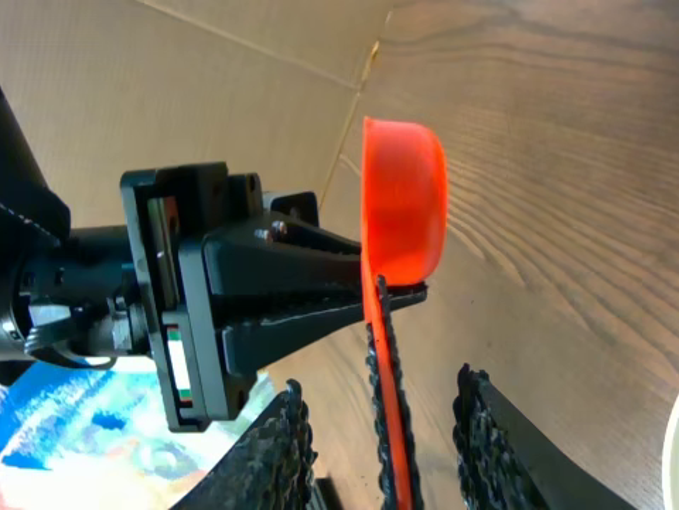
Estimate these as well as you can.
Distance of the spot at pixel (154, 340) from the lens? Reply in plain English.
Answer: Looks like 167 mm.
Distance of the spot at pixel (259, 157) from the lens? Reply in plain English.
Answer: Looks like 800 mm.
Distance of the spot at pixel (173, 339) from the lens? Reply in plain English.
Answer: Looks like 166 mm.
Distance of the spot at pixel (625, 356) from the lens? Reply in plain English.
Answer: Looks like 307 mm.
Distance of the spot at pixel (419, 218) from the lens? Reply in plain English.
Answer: Looks like 154 mm.
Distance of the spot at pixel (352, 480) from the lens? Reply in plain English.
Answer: Looks like 588 mm.
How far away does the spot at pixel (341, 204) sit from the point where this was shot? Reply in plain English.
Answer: 780 mm, roughly.
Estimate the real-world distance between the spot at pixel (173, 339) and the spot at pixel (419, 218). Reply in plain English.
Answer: It's about 96 mm.
